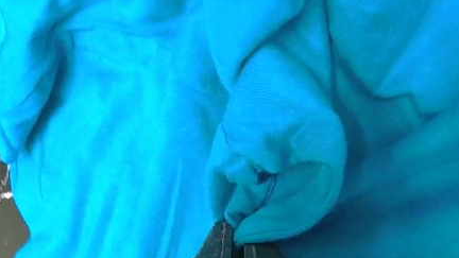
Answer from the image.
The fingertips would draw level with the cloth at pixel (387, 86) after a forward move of 1.5 centimeters.
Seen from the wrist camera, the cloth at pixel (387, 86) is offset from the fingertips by 4.6 centimeters right.
